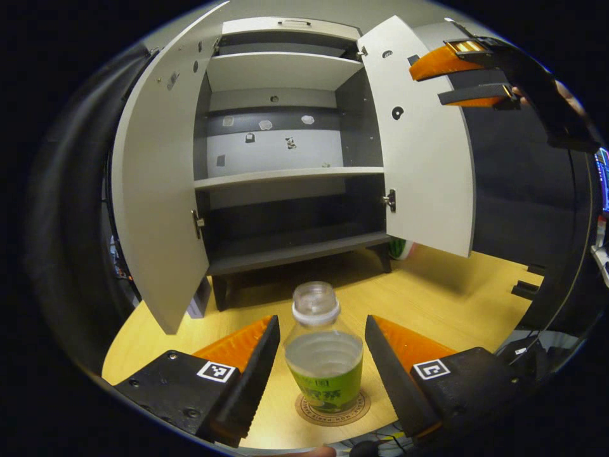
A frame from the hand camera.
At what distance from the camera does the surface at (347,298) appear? ~43.2 centimetres
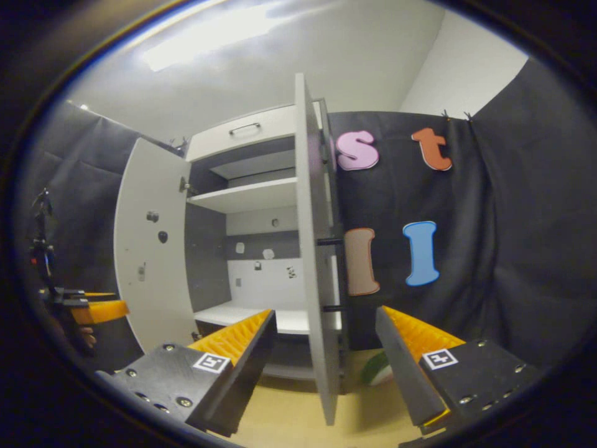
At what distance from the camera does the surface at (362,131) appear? ~85.8 centimetres
